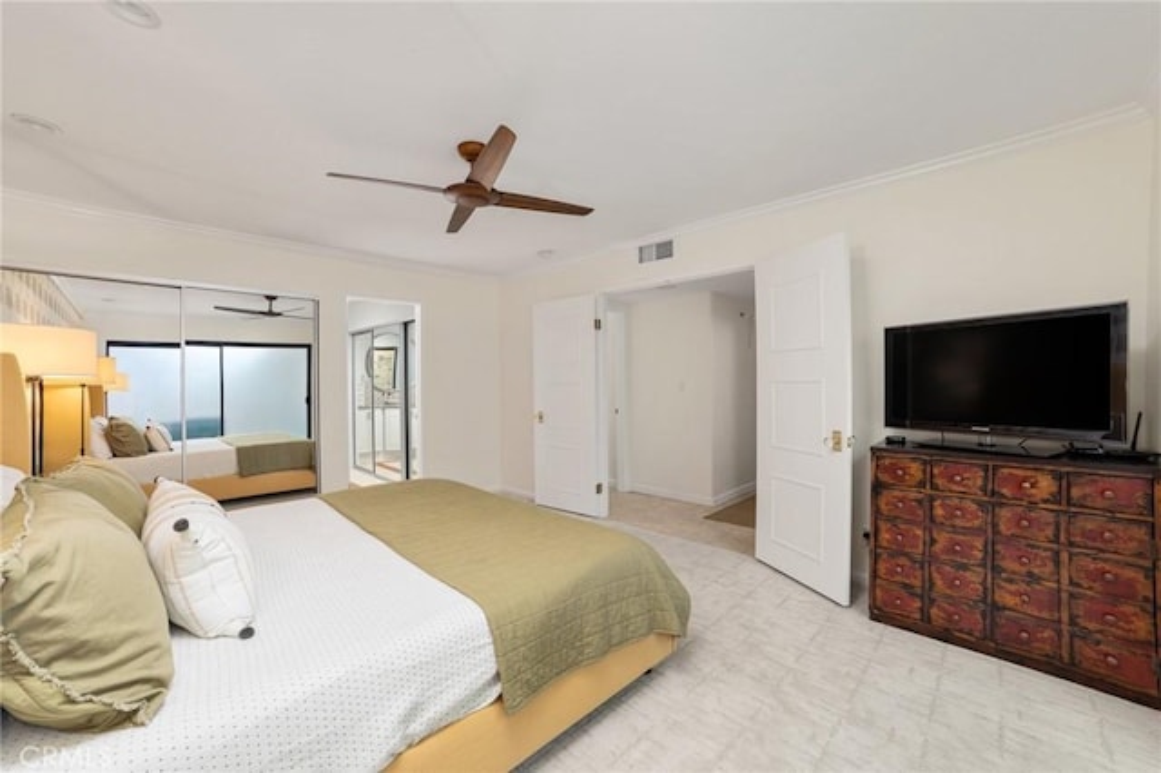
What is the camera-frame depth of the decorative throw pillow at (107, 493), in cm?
167.1
